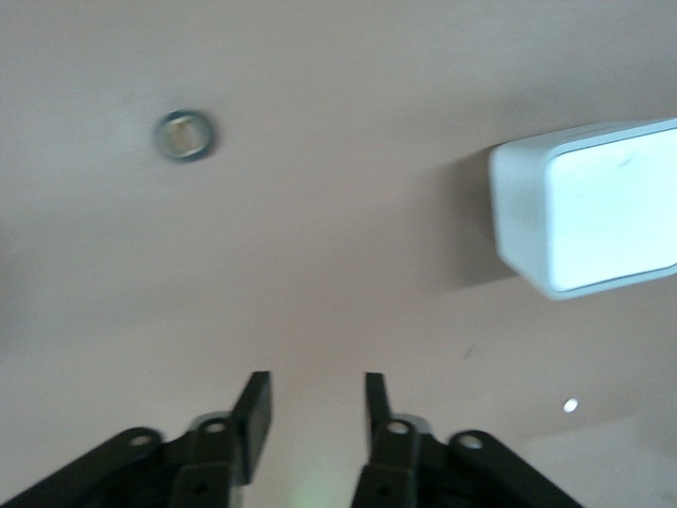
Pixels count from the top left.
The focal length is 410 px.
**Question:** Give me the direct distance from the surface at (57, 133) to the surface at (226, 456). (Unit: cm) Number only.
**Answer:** 45.4

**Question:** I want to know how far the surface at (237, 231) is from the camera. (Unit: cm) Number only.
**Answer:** 47.0

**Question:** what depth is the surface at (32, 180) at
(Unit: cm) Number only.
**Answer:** 43.4

